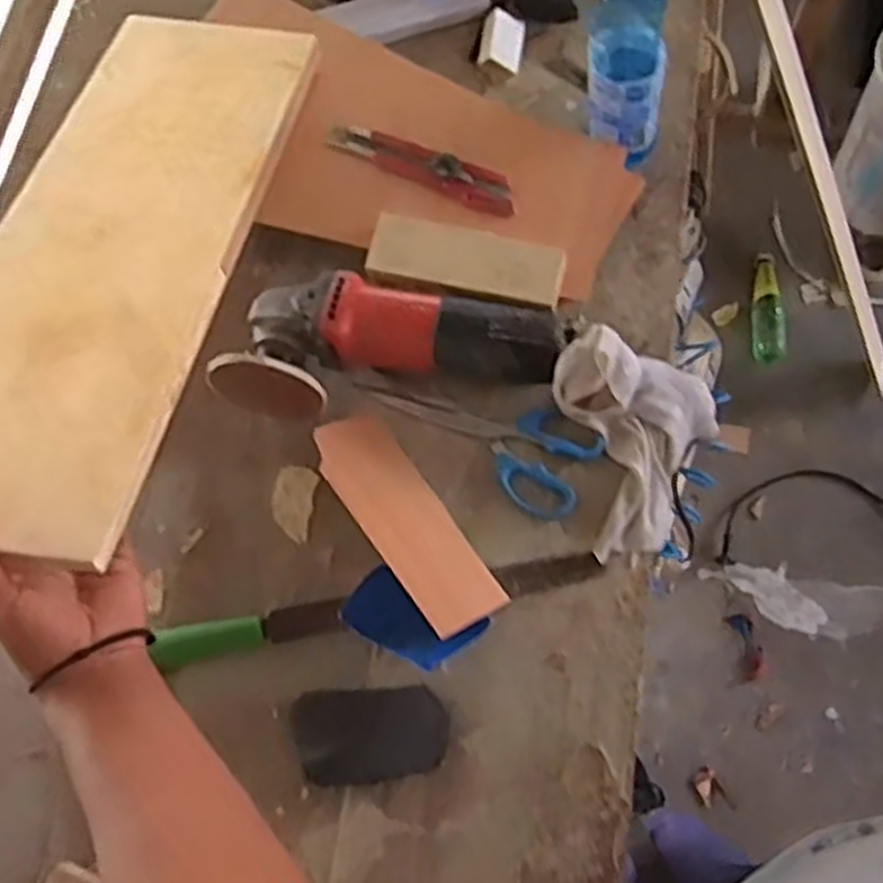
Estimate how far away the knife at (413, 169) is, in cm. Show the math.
Opposite edges: (330, 130), (513, 204)
Real size across the view: about 16.2 cm
Apparent size = sqrt((513 - 330)^2 + (204 - 130)^2) = 197 px
Focal length: about 880 px
Depth = focal length * real size / apparent size = 880 * 16.2 / 197 = 72.4 cm
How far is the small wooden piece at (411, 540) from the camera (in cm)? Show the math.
Opposite edges: (334, 422), (478, 621)
Real size across the view: about 18.3 cm
Apparent size = sqrt((478 - 334)^2 + (621 - 422)^2) = 246 px
Depth = focal length * real size / apparent size = 880 * 18.3 / 246 = 65.5 cm
